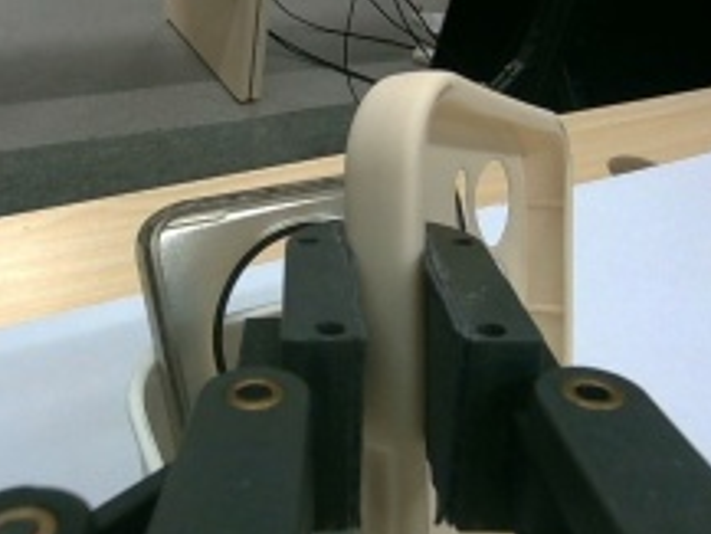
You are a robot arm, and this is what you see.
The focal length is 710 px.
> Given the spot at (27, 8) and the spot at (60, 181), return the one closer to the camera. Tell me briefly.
Going with the spot at (60, 181).
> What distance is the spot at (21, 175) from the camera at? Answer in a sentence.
The depth is 1.43 m.
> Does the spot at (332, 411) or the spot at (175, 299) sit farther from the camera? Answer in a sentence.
The spot at (175, 299) is farther.
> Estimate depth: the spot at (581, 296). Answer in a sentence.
I'd say 0.35 m.
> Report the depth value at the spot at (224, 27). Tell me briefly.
About 1.75 m.
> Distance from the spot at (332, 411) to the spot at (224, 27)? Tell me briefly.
1.82 m
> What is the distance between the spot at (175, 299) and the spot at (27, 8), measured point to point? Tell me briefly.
Just about 2.24 m.
